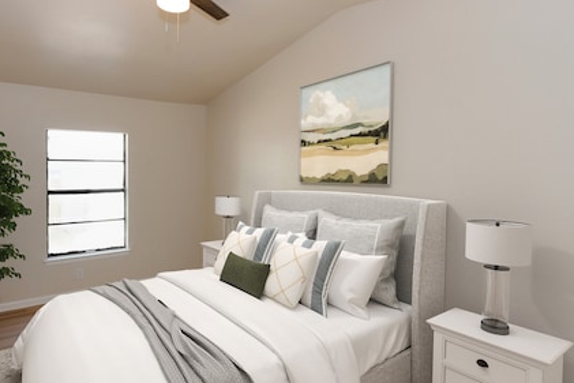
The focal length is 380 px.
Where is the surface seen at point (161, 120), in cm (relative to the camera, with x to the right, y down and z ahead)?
(-161, -91, 472)

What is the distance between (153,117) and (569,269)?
425cm

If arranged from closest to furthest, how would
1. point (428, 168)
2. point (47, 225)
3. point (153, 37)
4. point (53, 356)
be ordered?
point (53, 356) < point (428, 168) < point (153, 37) < point (47, 225)

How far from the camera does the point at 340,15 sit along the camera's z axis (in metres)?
3.28

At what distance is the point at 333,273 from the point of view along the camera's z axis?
248 centimetres

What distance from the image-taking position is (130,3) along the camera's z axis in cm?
284

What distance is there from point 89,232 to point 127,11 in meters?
2.70

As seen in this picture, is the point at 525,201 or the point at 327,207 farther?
the point at 327,207

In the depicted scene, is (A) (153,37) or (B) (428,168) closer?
(B) (428,168)

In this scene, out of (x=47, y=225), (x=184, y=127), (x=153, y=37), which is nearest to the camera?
(x=153, y=37)

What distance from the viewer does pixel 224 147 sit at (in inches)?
188

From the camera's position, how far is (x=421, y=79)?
108 inches

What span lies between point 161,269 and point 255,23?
10.6ft

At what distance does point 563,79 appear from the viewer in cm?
213

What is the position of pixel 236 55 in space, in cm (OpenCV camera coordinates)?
(-53, -140, 383)

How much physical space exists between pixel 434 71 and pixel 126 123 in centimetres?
343

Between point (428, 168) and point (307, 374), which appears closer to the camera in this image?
point (307, 374)

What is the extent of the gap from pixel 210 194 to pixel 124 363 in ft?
11.6

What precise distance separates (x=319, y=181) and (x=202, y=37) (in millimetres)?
1718

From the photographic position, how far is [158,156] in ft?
15.5

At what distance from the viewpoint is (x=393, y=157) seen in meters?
2.96

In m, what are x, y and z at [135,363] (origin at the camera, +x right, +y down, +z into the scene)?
(-0.66, 0.74, 1.62)

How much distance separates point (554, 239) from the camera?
2198mm
